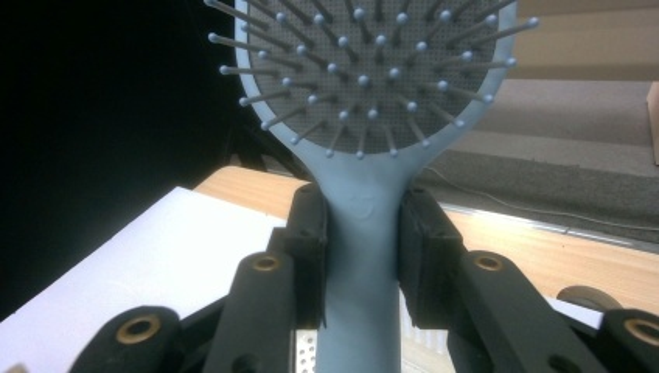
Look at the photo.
In the real scene, the spot at pixel column 442, row 250 and the hairbrush seen at column 366, row 94 are separated by 4.1 cm, point to point.
In the real scene, the spot at pixel column 578, row 112 and the spot at pixel column 597, row 145 are separated by 30.0 cm, point to point.
The range from the camera to the hairbrush seen at column 366, row 94 is 8.3 cm.
The range from the camera to the spot at pixel column 578, row 112 is 166.6 cm.
The distance between the lens and the spot at pixel column 583, row 269 is 31.9 cm.
